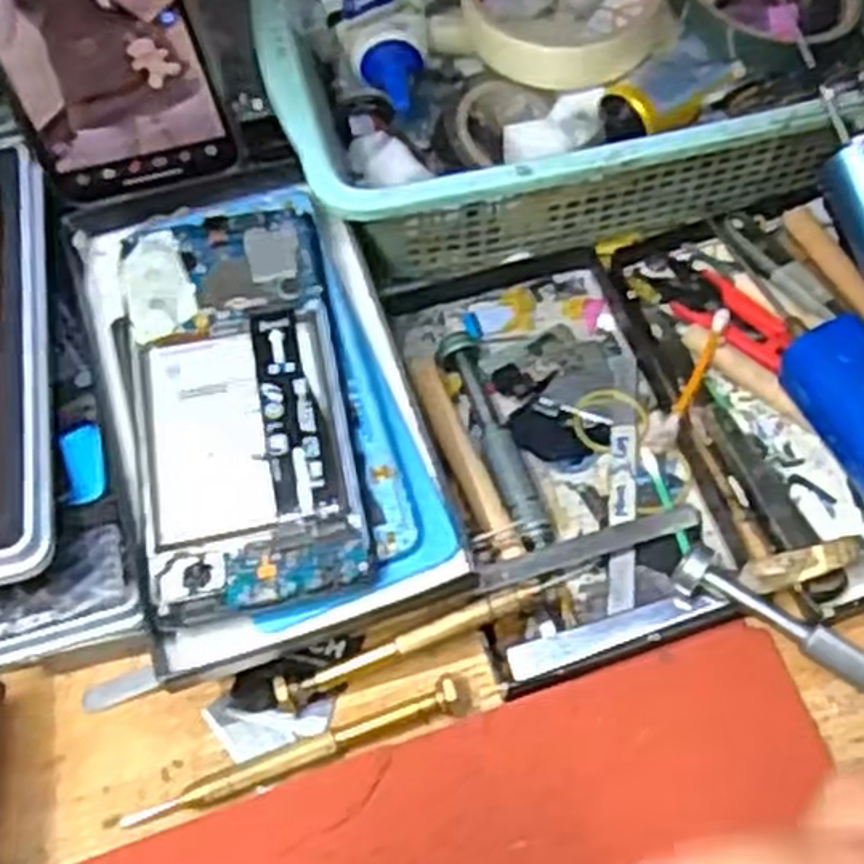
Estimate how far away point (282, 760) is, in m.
0.35
